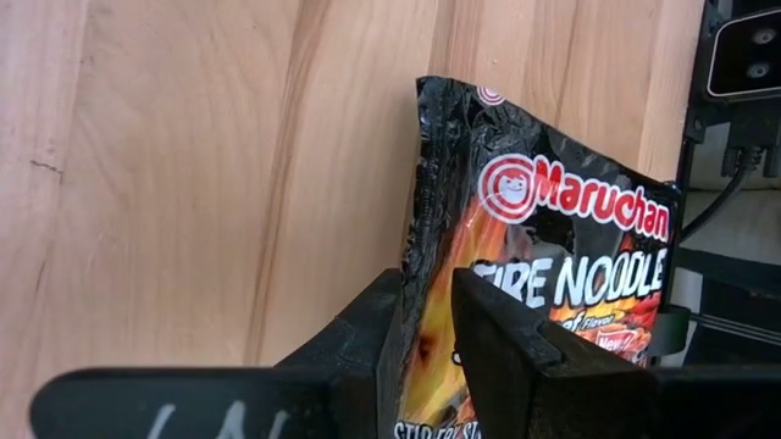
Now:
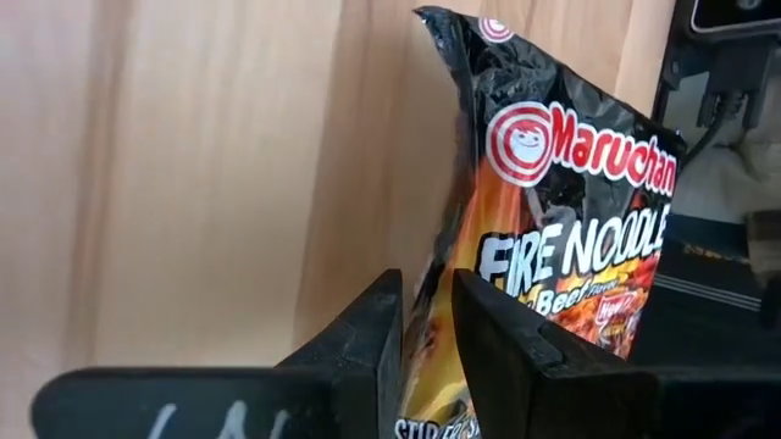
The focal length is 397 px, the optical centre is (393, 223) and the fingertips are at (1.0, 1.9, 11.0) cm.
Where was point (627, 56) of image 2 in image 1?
[650, 118]
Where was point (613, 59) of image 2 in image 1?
[636, 123]
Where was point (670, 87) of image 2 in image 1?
[695, 141]
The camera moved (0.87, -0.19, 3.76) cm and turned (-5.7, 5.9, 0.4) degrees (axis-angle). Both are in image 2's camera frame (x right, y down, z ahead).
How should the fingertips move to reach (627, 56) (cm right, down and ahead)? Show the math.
Match in image 1: (650, 118)
Lens distortion: small
With the camera's turn undone = (650, 118) rotated by (5.7, -5.9, -0.4) degrees = (601, 80)
Disparity in x = 601 - 627 = -26 px
Pixels from centre = 601 - 393 = 208 px
Depth = (focal length * move right - pixels from centre * move ahead) / disparity = (397 * 0.87 - 208 * 3.76) / (-26) = (345.39 - 782.08) / (-26) = -436.69 / (-26) = 16.8 cm
Right of the camera: about 10.1 cm
Down from the camera: about -7.2 cm
From the fingertips = (right, down, depth) - fingertips = (10.1, -7.2, 16.8) - (1.0, 1.9, 11.0) = (9.1, -9.1, 5.8) cm
Would the fingertips close on that exact spot? no
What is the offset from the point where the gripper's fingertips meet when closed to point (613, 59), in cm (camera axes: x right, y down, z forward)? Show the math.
Match in image 1: (636, 123)
Lens distortion: small, but the shift is too small to rely on once the turn is undone
Depth: about 17.1 cm
Right of the camera: about 9.6 cm
Down from the camera: about -7.2 cm
From the fingertips = (right, down, depth) - fingertips = (9.6, -7.2, 17.1) - (1.0, 1.9, 11.0) = (8.6, -9.1, 6.1) cm
Would the fingertips close on that exact spot? no
